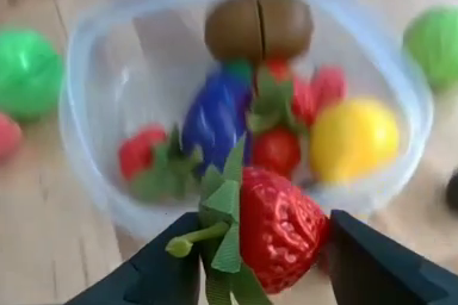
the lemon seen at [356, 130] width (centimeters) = 4.1
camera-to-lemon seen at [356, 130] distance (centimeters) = 17.5
